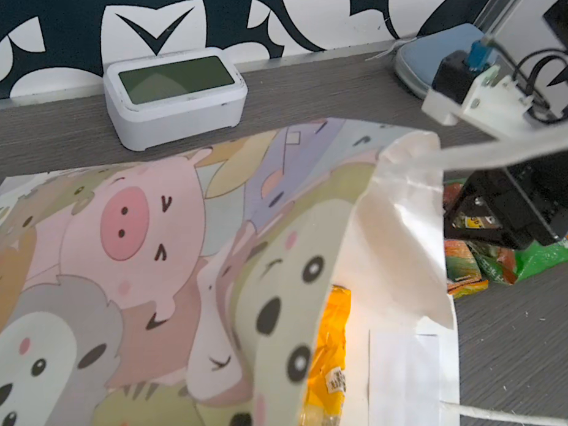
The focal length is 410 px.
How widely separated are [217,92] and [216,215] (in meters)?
0.292

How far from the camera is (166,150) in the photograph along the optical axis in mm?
414

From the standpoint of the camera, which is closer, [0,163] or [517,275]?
[0,163]

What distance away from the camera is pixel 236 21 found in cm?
49.2

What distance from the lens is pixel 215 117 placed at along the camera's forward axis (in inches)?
16.74

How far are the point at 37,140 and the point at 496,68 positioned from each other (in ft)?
1.335

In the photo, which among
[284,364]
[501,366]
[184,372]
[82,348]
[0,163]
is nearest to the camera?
[284,364]

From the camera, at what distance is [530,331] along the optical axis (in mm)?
433

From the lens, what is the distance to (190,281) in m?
0.129

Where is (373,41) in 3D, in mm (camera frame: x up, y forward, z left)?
(250, 651, -137)

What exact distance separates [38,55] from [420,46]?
1.566 feet

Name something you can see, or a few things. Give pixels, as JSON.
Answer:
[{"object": "yellow-orange snack", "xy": [327, 363]}]

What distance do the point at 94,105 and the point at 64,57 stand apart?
0.057 metres

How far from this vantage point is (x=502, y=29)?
748 mm

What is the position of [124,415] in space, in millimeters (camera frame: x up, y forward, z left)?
(-51, 108, 43)

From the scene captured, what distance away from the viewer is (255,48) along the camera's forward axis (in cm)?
54.0

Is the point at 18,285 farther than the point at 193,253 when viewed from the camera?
Yes

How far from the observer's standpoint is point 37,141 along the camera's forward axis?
0.378m
